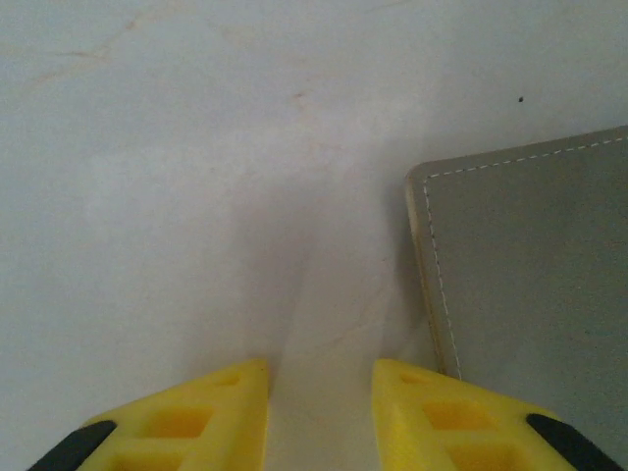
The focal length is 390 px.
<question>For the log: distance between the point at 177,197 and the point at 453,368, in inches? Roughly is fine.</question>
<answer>3 inches</answer>
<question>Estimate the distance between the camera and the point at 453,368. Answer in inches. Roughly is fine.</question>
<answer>3 inches</answer>
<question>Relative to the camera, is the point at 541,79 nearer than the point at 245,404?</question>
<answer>No</answer>
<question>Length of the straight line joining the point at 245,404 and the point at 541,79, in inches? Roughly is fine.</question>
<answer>4 inches</answer>
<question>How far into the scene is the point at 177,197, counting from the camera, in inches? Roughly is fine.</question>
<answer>4 inches</answer>
